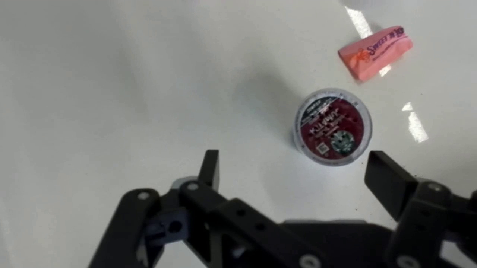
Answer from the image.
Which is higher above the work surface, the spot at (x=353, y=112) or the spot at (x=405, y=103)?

The spot at (x=353, y=112).

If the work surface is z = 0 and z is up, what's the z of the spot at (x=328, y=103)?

~44 millimetres.

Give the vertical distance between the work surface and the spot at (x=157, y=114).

~0 millimetres.

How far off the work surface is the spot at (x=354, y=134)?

~45 millimetres.

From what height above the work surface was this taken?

~221 millimetres.

